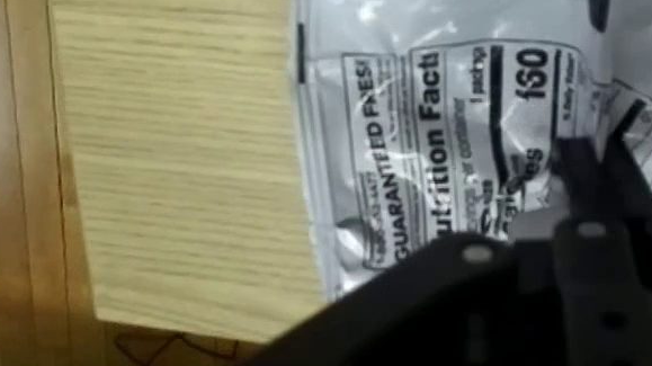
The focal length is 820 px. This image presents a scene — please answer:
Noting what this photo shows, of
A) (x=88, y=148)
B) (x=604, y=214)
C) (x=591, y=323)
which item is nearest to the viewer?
(x=591, y=323)

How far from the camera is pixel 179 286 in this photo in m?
0.245

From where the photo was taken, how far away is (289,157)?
0.215m

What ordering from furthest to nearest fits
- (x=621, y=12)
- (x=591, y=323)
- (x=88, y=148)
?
(x=88, y=148), (x=621, y=12), (x=591, y=323)

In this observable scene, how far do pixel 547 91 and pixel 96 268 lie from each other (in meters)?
0.150

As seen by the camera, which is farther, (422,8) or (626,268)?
(422,8)

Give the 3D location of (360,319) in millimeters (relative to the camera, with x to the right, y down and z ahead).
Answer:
(5, 17, 108)

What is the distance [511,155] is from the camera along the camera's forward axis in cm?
16.0

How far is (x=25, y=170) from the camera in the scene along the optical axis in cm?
125.9

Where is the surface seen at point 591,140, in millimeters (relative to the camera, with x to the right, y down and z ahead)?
(51, -8, 153)

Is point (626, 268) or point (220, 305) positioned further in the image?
point (220, 305)

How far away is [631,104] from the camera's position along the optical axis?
15.4 centimetres

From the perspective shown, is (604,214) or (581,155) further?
(581,155)

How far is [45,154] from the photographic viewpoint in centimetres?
123.4

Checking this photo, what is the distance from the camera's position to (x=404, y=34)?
0.522 feet

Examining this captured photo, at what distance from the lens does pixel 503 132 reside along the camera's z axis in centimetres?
15.9

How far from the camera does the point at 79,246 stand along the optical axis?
1284 millimetres

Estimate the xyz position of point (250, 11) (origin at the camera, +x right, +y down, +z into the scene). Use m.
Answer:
(-0.018, -0.042, 0.201)

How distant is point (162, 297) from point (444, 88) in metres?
0.123

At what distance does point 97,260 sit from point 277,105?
0.078 m

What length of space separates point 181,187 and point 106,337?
1.173 metres

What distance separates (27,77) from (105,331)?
0.407 metres

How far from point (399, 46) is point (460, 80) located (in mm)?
14
